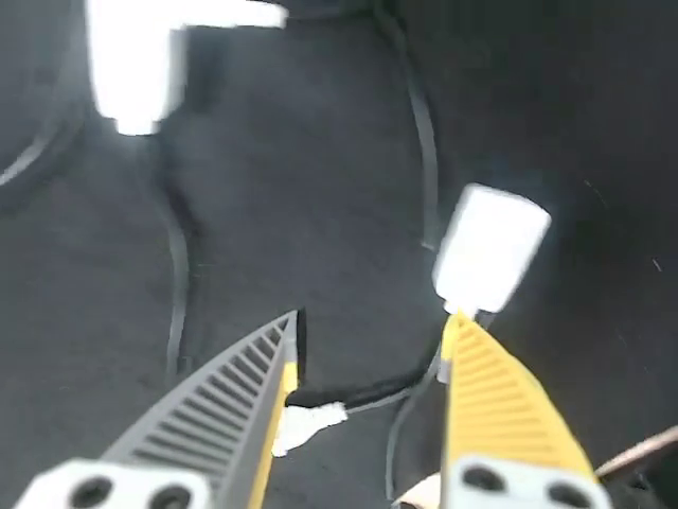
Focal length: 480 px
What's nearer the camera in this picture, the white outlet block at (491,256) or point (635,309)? the white outlet block at (491,256)
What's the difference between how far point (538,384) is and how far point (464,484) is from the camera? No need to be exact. 0.17 m
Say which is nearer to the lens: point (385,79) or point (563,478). point (563,478)
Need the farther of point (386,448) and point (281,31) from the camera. point (386,448)
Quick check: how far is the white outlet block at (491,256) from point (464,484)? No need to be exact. 0.13 m
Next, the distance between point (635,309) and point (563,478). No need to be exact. 0.19 m
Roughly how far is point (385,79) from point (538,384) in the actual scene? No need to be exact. 0.17 m
